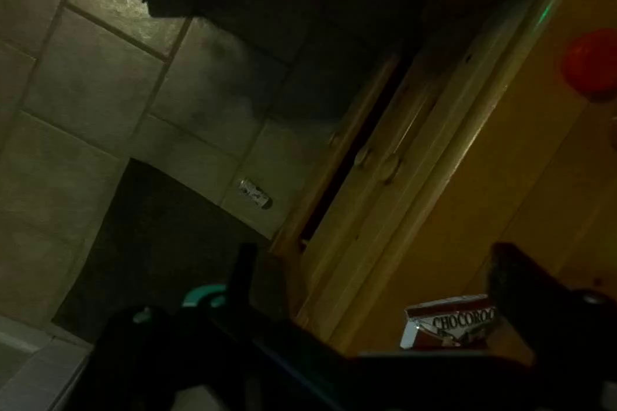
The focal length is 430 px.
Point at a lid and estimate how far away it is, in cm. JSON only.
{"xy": [598, 61], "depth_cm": 38.6}
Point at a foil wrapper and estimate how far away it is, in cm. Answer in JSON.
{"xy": [449, 323], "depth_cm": 41.1}
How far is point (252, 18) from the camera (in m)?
1.241
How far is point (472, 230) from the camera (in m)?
0.433
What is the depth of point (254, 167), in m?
1.343
